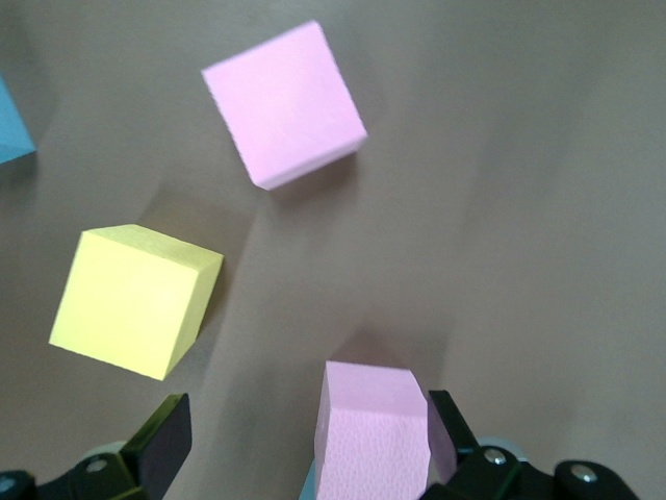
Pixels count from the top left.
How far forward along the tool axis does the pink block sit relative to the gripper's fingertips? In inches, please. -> 1.9
